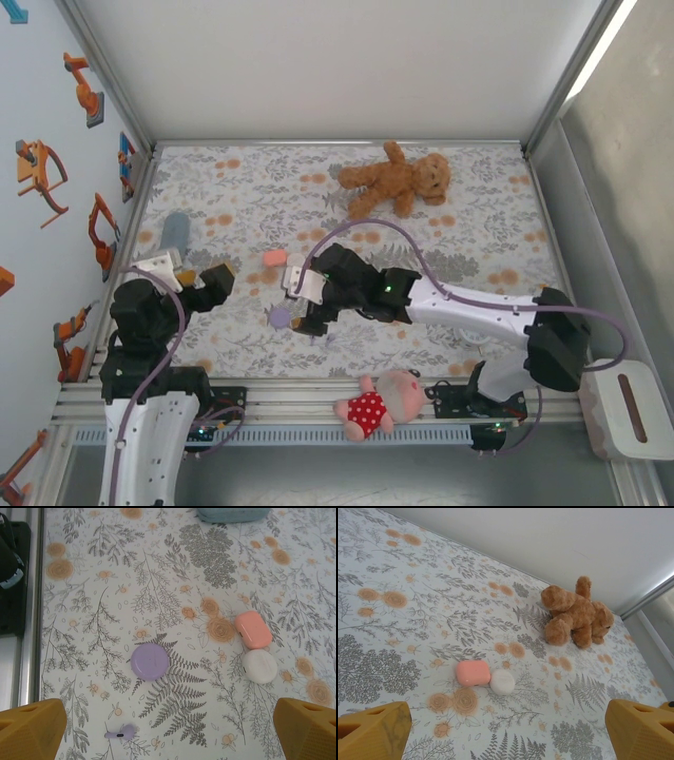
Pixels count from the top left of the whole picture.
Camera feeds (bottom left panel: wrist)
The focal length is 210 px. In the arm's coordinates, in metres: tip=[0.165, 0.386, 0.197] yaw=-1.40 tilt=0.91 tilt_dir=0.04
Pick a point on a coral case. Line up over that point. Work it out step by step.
Coral case: pixel (253, 628)
Where the gripper would land: (146, 722)
Offset right in the image: about 0.153 m
Offset up in the image: about 0.127 m
Image right, in the arm's axes = (cos(yaw), sin(yaw)) = (cos(-1.40), sin(-1.40)) = (0.170, -0.985)
Image up, in the arm's axes = (-sin(yaw), cos(yaw)) = (0.985, 0.170)
Move = offset right * image right + offset up * image up = 0.153 * (0.170, -0.985) + 0.127 * (0.985, 0.170) = (0.151, -0.129) m
Target = tip + move = (0.165, 0.386) + (0.151, -0.129) = (0.316, 0.257) m
Length of the move = sqrt(0.151^2 + (-0.129)^2) = 0.199 m
Lined up already (within 0.02 m)? 0.199 >= 0.02, so no
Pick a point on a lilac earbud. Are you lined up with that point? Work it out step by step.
Lilac earbud: pixel (121, 734)
Where the gripper would land: (146, 722)
Offset right in the image: about -0.029 m
Offset up in the image: about -0.013 m
Image right, in the arm's axes = (cos(yaw), sin(yaw)) = (cos(-1.40), sin(-1.40)) = (0.170, -0.985)
Image up, in the arm's axes = (-sin(yaw), cos(yaw)) = (0.985, 0.170)
Move = offset right * image right + offset up * image up = -0.029 * (0.170, -0.985) + (-0.013) * (0.985, 0.170) = (-0.018, 0.026) m
Target = tip + move = (0.165, 0.386) + (-0.018, 0.026) = (0.147, 0.412) m
Length of the move = sqrt((-0.018)^2 + 0.026^2) = 0.032 m
Lined up (within 0.02 m)? 0.032 >= 0.02, so no
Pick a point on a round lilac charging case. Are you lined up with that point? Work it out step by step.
Round lilac charging case: pixel (150, 661)
Where the gripper would land: (146, 722)
Offset right in the image: about 0.002 m
Offset up in the image: about 0.072 m
Image right, in the arm's axes = (cos(yaw), sin(yaw)) = (cos(-1.40), sin(-1.40)) = (0.170, -0.985)
Image up, in the arm's axes = (-sin(yaw), cos(yaw)) = (0.985, 0.170)
Move = offset right * image right + offset up * image up = 0.002 * (0.170, -0.985) + 0.072 * (0.985, 0.170) = (0.071, 0.010) m
Target = tip + move = (0.165, 0.386) + (0.071, 0.010) = (0.236, 0.396) m
Length of the move = sqrt(0.071^2 + 0.010^2) = 0.072 m
Lined up (within 0.02 m)? 0.072 >= 0.02, so no
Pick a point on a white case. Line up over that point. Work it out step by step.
White case: pixel (260, 666)
Where the gripper would land: (146, 722)
Offset right in the image: about 0.153 m
Offset up in the image: about 0.070 m
Image right, in the arm's axes = (cos(yaw), sin(yaw)) = (cos(-1.40), sin(-1.40)) = (0.170, -0.985)
Image up, in the arm's axes = (-sin(yaw), cos(yaw)) = (0.985, 0.170)
Move = offset right * image right + offset up * image up = 0.153 * (0.170, -0.985) + 0.070 * (0.985, 0.170) = (0.095, -0.139) m
Target = tip + move = (0.165, 0.386) + (0.095, -0.139) = (0.260, 0.247) m
Length of the move = sqrt(0.095^2 + (-0.139)^2) = 0.168 m
Lined up already (within 0.02 m)? 0.168 >= 0.02, so no
